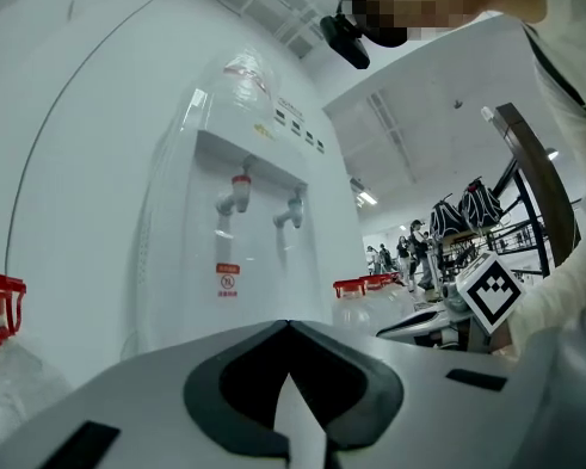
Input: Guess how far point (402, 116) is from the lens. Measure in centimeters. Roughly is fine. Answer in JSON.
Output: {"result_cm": 298}
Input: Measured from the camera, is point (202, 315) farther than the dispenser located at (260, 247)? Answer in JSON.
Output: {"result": false}
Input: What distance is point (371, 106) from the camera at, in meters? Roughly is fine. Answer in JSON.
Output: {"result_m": 2.78}
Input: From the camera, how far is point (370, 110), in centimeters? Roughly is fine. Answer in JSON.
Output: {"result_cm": 286}
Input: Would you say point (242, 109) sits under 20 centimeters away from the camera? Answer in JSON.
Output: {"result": false}
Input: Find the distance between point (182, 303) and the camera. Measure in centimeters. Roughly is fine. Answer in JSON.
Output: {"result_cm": 17}
